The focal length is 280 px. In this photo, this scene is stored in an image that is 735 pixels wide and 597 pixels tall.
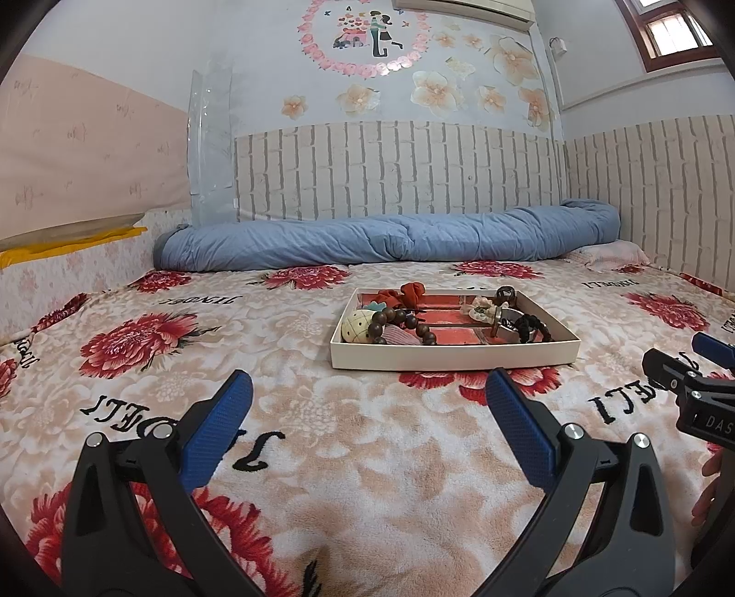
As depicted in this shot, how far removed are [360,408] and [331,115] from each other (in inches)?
53.56

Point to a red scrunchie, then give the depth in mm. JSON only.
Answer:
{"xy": [411, 294], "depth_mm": 477}

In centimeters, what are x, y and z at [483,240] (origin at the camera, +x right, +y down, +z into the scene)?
(40.7, -18.4, 93.3)

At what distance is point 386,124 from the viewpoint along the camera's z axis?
3.973ft

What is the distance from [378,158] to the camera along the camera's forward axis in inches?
49.66

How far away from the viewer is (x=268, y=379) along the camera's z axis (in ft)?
1.01

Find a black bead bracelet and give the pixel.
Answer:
(531, 329)

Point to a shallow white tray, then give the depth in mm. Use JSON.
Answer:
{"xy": [453, 356], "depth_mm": 313}

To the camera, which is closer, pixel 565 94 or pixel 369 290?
pixel 369 290

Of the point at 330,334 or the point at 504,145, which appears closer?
the point at 330,334

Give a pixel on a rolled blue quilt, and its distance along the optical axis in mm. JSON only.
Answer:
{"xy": [391, 239], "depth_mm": 938}

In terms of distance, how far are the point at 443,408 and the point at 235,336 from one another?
33.5 centimetres

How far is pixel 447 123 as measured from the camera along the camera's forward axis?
3.961 ft

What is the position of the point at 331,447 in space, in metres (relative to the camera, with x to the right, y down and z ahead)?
(-0.031, 0.132, 0.216)

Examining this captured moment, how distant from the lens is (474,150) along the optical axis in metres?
1.25

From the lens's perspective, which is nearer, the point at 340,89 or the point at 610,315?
the point at 610,315

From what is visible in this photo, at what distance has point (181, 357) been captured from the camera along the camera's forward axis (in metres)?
0.34

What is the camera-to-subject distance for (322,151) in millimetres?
1244

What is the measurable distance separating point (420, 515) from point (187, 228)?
4.145 feet

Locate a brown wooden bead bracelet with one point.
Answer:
(409, 323)

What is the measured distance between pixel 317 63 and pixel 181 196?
0.96m

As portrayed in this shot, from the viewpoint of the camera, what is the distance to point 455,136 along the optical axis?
1227 mm
